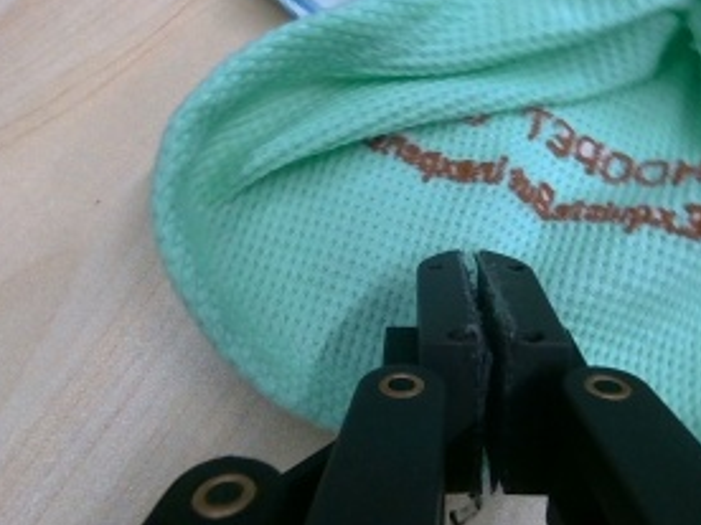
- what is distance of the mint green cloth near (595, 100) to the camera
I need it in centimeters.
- approximately 10.9 cm
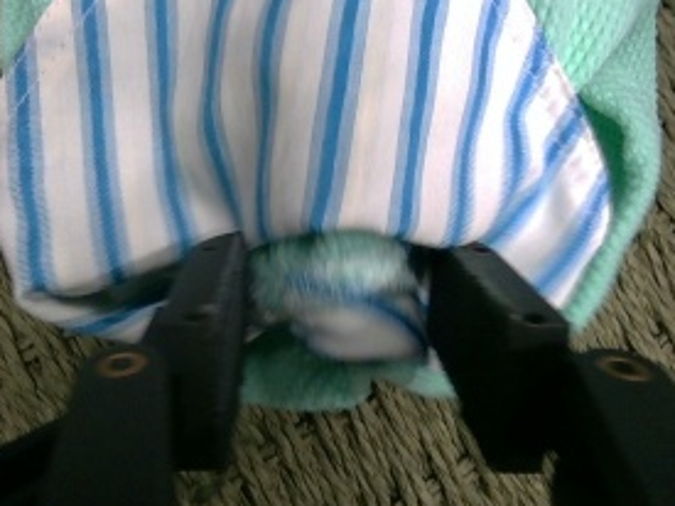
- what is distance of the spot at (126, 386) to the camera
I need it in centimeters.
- approximately 6.1 cm
